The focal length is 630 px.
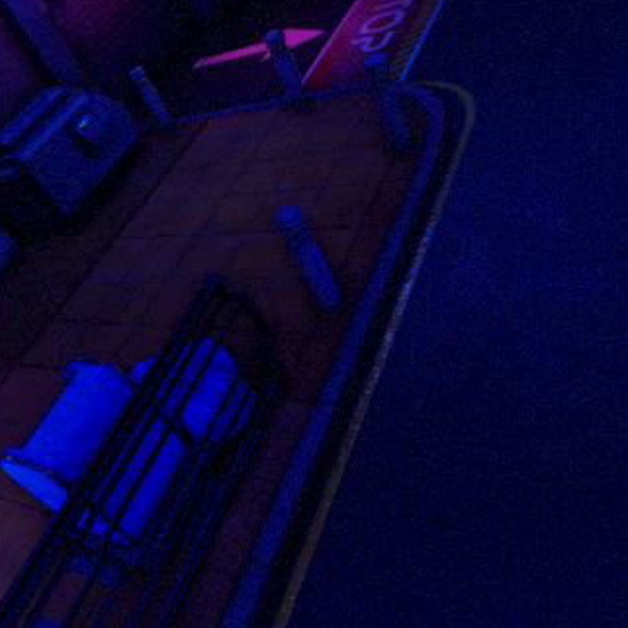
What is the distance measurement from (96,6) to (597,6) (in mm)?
8547

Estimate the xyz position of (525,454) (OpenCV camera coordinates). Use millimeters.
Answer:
(1355, 911, 4205)

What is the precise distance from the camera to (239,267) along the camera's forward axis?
649cm

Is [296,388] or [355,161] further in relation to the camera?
[355,161]

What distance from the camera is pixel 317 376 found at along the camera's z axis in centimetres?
505

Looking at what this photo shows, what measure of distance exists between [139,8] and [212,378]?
34.1 feet

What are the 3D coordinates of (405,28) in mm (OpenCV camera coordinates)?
(1360, -4338, 9516)

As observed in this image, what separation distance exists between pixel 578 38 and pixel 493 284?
401 centimetres

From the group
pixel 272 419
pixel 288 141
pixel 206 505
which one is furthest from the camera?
pixel 288 141

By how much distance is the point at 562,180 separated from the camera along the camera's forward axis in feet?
19.3

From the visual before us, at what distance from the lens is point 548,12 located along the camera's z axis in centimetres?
817

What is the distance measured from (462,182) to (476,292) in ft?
5.18

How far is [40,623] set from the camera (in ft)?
14.4

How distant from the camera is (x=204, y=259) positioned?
6.84 m

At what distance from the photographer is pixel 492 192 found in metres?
6.14

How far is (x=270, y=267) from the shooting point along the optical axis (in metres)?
6.29

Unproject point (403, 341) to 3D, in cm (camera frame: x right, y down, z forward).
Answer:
(72, 22, 525)

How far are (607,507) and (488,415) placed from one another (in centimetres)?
94

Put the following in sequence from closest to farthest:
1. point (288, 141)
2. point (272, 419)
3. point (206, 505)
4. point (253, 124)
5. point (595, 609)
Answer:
point (595, 609)
point (206, 505)
point (272, 419)
point (288, 141)
point (253, 124)

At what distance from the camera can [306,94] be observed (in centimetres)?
839

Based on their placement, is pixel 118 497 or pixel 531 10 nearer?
pixel 118 497

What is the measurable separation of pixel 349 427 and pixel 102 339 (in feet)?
10.1

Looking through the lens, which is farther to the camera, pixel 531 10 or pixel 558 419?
pixel 531 10
